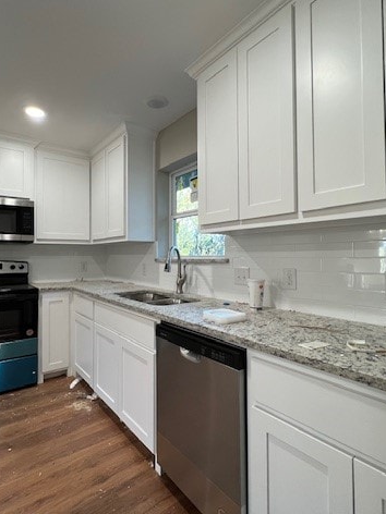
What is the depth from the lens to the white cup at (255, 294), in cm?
161.8
